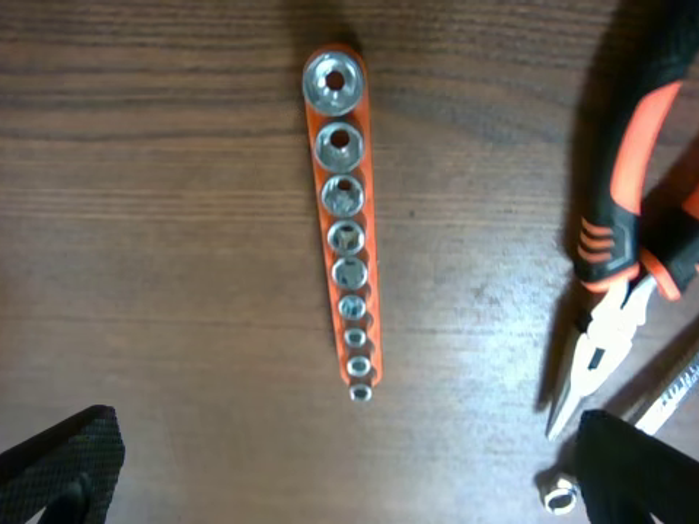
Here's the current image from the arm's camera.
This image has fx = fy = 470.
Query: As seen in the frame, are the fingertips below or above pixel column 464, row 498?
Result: Above
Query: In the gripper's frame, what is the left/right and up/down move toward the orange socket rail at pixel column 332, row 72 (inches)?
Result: Left 0.1 in / up 2.6 in
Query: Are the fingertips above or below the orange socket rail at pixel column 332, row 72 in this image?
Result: Below
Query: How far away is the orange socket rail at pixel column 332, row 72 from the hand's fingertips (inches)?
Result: Around 3.4 in
